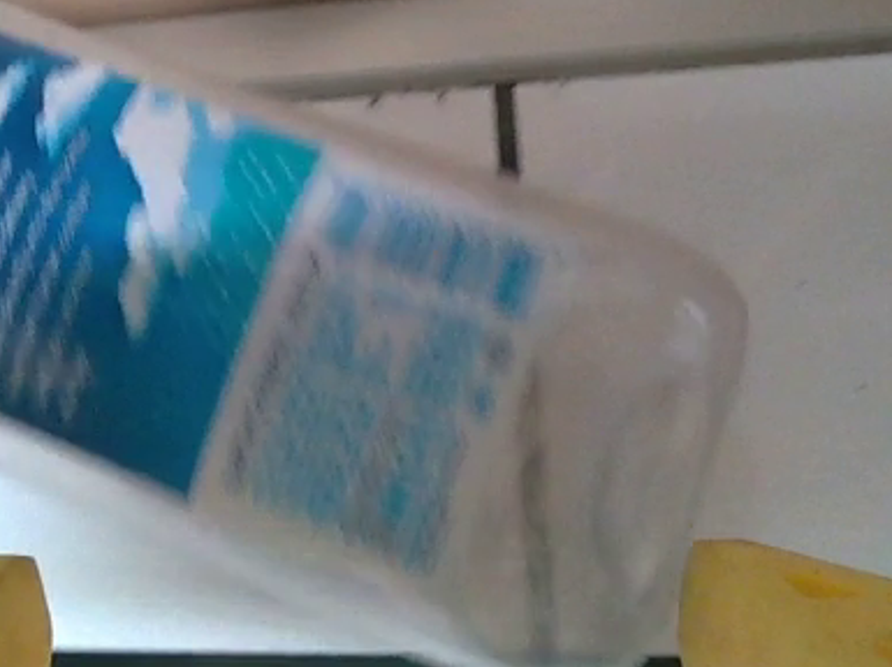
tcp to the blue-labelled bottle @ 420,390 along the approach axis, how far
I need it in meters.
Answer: 0.010 meters
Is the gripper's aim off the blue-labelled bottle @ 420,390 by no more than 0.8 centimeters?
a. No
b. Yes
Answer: a
